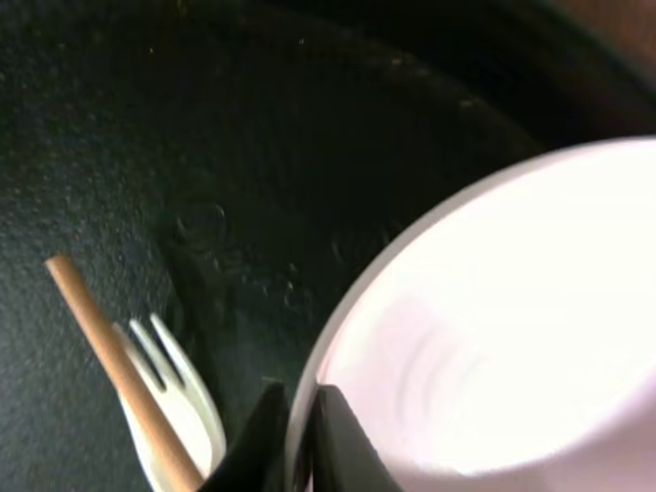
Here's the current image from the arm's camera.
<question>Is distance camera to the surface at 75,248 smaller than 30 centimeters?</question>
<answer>Yes.</answer>
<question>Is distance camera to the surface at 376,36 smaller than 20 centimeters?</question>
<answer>Yes.</answer>
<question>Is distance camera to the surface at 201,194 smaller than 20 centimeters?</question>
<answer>Yes.</answer>
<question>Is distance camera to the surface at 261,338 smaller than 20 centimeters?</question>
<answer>Yes.</answer>
